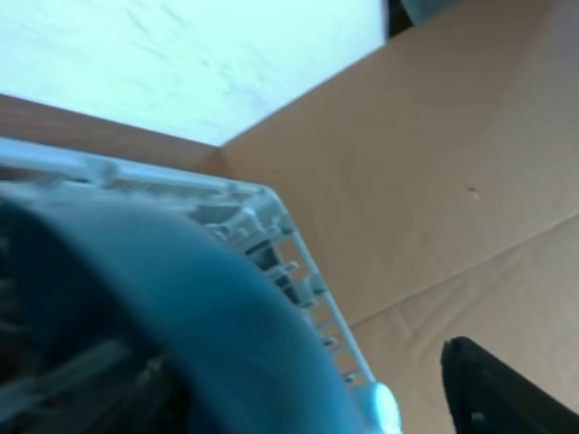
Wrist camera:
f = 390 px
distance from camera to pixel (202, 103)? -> 0.535 metres.
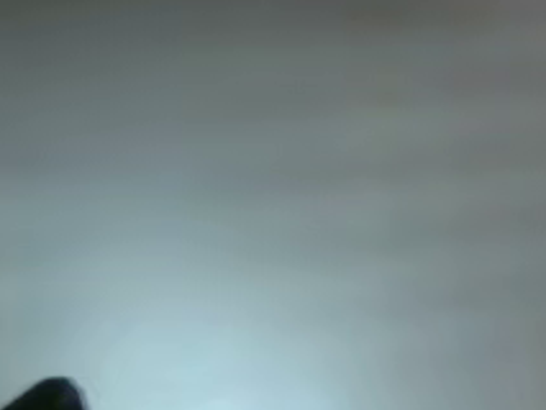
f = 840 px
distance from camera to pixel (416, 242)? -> 0.199 metres.
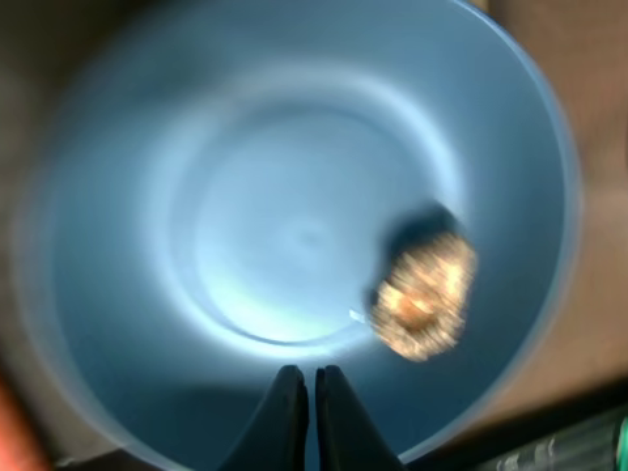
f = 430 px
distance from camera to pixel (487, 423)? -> 0.273 metres.
